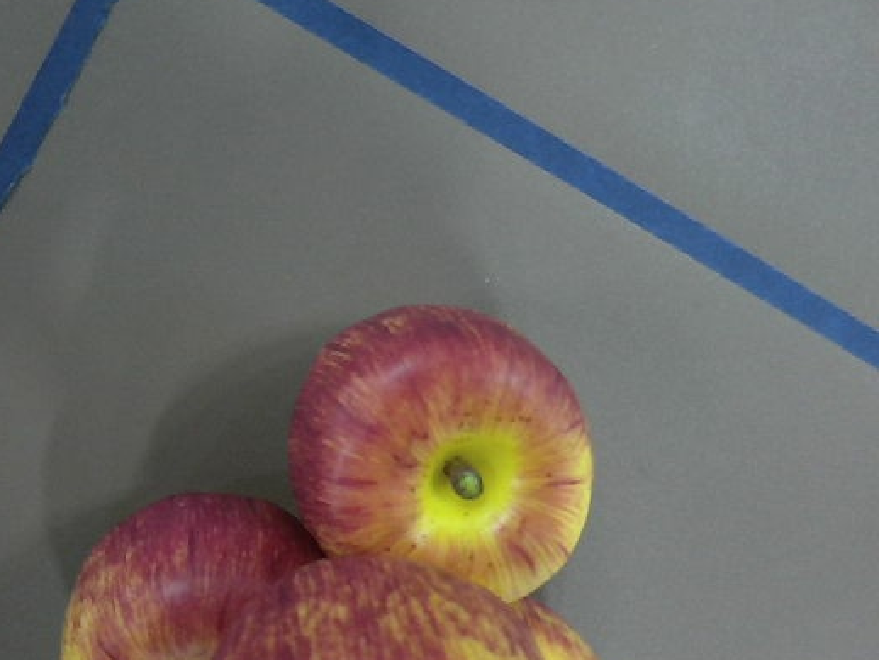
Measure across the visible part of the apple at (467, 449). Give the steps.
Physical size ≈ 6.7 cm
Edge pixels: (294, 405), (592, 481)
Size in pixels = √((592 − 294)² + (481 − 405)²) = 308 px
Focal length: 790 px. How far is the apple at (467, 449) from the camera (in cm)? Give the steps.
Depth = focal length × physical size / size in pixels = 790 × 6.7 / 308 = 17.2 cm
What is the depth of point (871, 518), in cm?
24.2
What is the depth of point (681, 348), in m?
0.231
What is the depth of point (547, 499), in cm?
16.8
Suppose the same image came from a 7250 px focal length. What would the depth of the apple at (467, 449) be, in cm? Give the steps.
Depth = focal length × physical size / size in pixels = 7250 × 6.7 / 308 = 157.7 cm
